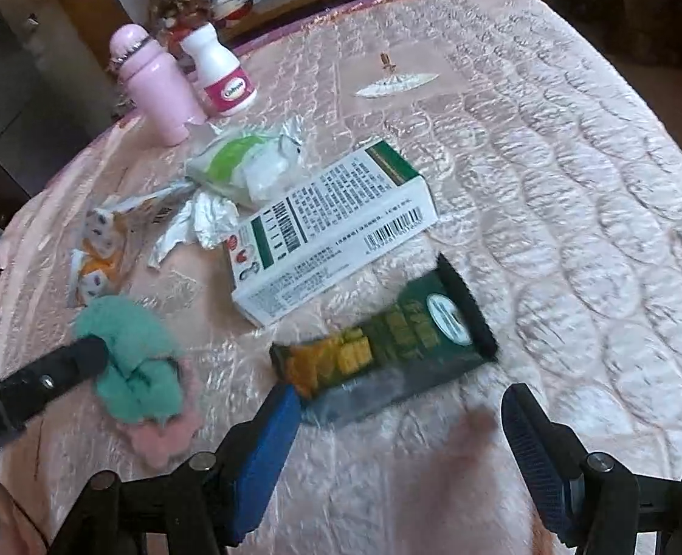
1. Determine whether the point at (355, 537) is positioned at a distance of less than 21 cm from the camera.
Yes.
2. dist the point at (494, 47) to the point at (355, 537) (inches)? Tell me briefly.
Straight-line distance, the point at (494, 47) to the point at (355, 537): 14.2 in.
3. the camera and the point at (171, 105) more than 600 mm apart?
No.
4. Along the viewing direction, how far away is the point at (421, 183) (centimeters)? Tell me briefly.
The range from the camera to the point at (421, 183) is 15.9 cm.
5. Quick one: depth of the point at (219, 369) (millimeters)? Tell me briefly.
Looking through the camera, the point at (219, 369) is about 184 mm away.
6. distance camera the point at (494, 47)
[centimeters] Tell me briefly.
The point at (494, 47) is at a depth of 26.5 cm.
